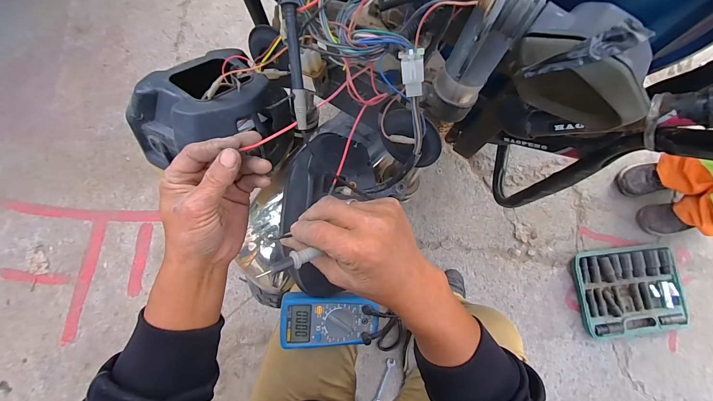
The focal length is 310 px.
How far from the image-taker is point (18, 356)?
82.5 centimetres

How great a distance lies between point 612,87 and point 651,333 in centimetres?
114.0

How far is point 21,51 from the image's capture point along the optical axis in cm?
98.8

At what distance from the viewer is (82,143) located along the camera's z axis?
934 millimetres

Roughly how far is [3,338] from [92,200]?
1.363 ft

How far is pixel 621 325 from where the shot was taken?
0.899 m

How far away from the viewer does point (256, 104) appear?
1.215 feet

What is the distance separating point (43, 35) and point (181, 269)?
4.083 ft

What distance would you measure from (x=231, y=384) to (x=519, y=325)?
0.849 m

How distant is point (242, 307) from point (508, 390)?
764 mm

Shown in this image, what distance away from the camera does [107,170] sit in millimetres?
944

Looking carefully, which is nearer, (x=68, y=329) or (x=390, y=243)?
(x=390, y=243)

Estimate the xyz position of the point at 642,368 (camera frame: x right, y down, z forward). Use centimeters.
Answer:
(84.9, 49.9, 90.8)

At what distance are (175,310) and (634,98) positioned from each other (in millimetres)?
392

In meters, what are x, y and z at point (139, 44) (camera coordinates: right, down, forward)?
(-0.716, -0.515, 1.009)

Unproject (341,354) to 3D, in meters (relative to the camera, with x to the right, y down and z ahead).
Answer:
(-0.023, 0.234, 0.465)

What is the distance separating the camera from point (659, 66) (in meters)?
0.452

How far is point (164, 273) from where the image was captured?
290mm

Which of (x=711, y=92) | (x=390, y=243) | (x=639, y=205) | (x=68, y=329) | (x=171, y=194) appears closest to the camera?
(x=390, y=243)

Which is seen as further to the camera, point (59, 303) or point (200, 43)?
point (200, 43)

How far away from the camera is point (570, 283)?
93.7cm

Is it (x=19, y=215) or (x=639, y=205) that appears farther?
(x=639, y=205)

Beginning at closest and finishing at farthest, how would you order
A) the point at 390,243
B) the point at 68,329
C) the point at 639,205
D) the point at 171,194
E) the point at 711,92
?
the point at 390,243
the point at 171,194
the point at 711,92
the point at 68,329
the point at 639,205
